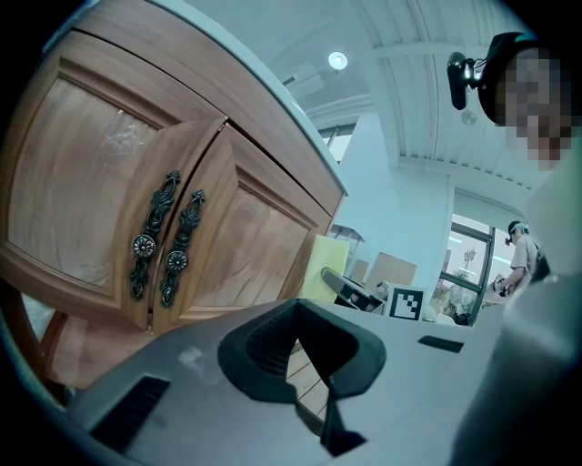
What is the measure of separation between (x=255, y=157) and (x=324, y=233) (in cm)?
22.1

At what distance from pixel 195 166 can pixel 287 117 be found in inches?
5.54

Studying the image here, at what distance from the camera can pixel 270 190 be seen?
185 millimetres

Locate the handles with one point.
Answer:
(145, 246)

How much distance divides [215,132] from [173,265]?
0.141 metres

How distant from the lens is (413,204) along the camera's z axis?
1845 millimetres

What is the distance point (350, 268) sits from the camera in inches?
82.47

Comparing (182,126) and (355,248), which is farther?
(355,248)

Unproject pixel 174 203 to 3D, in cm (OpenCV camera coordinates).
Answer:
(-11.6, -2.8, 10.7)

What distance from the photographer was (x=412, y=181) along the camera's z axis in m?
1.928

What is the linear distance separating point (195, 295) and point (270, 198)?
168 millimetres

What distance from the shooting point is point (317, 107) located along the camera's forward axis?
362.9 cm

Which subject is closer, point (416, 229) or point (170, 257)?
point (170, 257)

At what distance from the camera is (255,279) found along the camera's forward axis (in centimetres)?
22.1

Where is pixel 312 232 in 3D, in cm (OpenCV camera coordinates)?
(3.9, 0.0, 28.6)

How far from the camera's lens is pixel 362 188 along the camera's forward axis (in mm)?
2483

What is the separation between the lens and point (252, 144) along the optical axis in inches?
5.70

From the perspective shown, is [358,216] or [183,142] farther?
[358,216]

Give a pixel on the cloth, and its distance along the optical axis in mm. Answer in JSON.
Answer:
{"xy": [323, 265], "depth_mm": 278}
